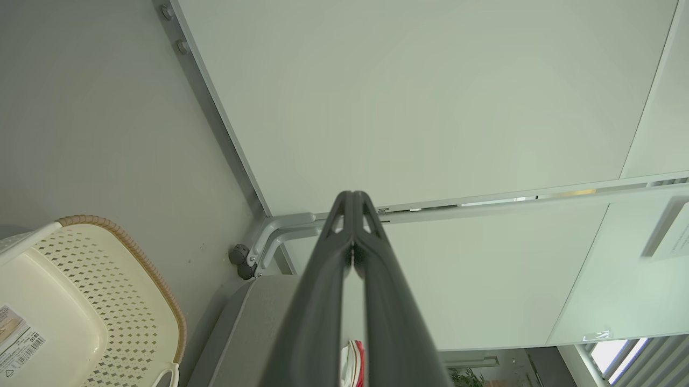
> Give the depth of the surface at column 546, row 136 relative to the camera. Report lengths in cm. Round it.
around 70 centimetres
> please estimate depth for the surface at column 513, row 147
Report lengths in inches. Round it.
around 29 inches
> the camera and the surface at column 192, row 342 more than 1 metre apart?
no
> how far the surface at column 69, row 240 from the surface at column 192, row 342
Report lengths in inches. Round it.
around 16 inches
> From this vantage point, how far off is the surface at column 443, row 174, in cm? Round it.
around 80 centimetres
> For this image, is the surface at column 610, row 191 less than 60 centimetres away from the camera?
no
